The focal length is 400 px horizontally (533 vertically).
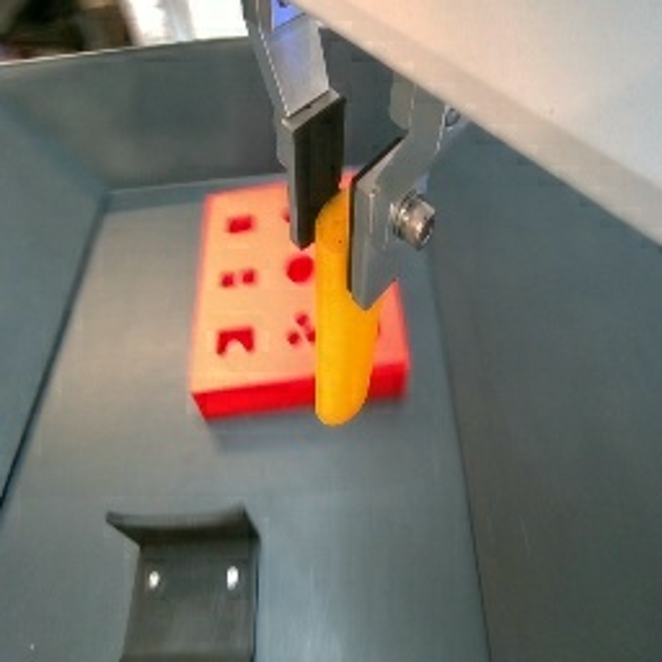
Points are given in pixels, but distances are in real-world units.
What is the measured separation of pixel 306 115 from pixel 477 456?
0.346 m

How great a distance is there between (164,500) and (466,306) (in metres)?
0.369

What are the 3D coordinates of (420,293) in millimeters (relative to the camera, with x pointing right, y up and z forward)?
(123, 36, 515)

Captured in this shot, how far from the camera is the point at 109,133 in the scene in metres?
0.594

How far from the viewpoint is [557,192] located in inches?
15.91

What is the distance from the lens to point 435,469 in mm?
418

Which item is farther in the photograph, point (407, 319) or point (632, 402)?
point (407, 319)

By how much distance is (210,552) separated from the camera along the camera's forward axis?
390 mm

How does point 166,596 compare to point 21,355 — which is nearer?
point 166,596

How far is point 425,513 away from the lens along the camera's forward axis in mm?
400

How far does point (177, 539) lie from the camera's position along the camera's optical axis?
14.89 inches

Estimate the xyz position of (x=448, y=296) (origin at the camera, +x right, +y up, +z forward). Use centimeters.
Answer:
(15.2, 3.2, 49.1)

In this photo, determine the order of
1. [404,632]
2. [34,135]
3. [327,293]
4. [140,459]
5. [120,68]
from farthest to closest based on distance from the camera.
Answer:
[34,135], [120,68], [140,459], [404,632], [327,293]

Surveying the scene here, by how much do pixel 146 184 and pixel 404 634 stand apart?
592 millimetres

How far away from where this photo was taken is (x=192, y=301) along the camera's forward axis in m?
0.535

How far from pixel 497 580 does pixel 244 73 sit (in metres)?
0.542

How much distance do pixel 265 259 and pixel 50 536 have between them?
318 millimetres

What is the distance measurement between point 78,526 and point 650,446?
0.515 metres

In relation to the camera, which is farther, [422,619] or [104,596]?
[104,596]

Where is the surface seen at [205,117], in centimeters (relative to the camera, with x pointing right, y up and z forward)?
(-17.1, 23.3, 58.3)

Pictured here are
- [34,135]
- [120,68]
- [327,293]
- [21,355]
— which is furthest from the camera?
[34,135]

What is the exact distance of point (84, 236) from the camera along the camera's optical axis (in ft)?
1.938

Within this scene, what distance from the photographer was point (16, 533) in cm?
41.8
